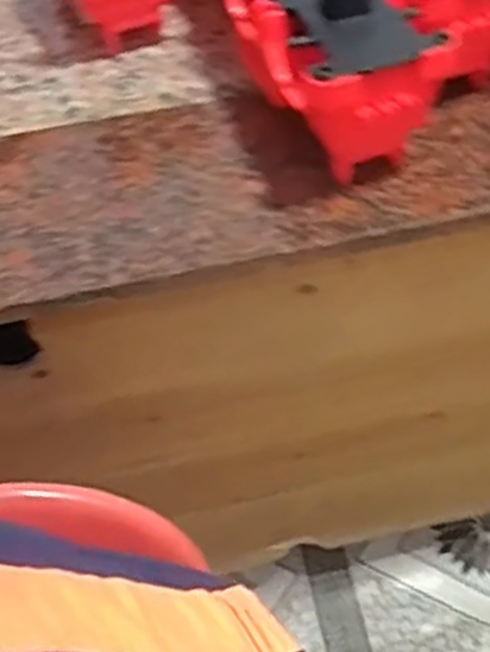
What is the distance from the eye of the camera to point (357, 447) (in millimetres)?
782

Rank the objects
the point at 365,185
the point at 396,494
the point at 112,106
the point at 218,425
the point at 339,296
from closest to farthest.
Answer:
the point at 365,185
the point at 112,106
the point at 339,296
the point at 218,425
the point at 396,494

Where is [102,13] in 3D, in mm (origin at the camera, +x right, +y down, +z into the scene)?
(-89, -196, 532)

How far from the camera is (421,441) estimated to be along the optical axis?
792 mm

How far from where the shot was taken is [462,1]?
1.440ft

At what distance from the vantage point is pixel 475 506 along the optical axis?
36.08 inches

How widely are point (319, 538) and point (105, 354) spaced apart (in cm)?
40.7

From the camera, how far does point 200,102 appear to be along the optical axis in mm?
532

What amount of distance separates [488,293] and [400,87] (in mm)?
256

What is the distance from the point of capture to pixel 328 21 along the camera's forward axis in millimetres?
431

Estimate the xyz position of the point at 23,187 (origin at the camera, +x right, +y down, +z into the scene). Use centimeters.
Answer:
(-12.6, -8.0, 49.5)

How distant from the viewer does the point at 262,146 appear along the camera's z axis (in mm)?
506

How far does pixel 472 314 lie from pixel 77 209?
31.9cm

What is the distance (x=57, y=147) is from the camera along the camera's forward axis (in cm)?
51.5

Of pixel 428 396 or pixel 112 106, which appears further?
pixel 428 396

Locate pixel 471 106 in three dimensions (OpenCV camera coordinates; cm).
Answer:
(13.8, -13.4, 50.6)

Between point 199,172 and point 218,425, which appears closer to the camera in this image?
point 199,172

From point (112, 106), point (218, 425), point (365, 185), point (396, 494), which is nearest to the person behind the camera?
point (365, 185)

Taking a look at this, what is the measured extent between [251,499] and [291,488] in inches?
1.55

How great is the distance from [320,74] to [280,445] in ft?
1.39

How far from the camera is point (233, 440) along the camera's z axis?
0.73 m

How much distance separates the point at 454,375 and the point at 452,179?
28.4 centimetres

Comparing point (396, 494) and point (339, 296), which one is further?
point (396, 494)
